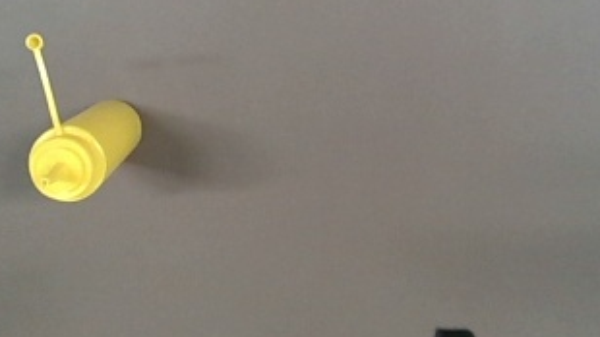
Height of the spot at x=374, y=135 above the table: 0 inches
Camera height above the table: 23 inches
